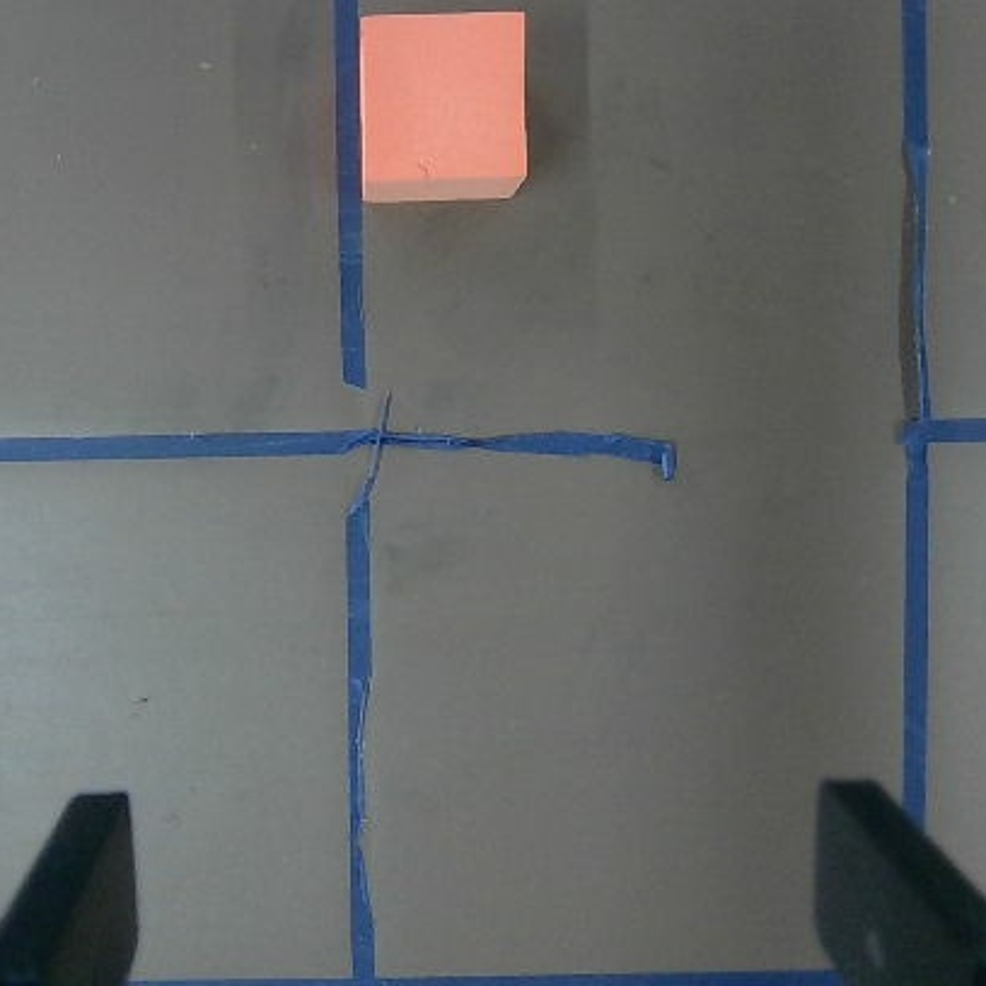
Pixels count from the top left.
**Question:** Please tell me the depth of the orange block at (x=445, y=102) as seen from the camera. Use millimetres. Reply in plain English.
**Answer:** The orange block at (x=445, y=102) appears at a camera distance of 414 millimetres.

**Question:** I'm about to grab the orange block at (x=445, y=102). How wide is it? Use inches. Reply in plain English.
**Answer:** To grasp the orange block at (x=445, y=102), the gripper must open about 2.4 inches.

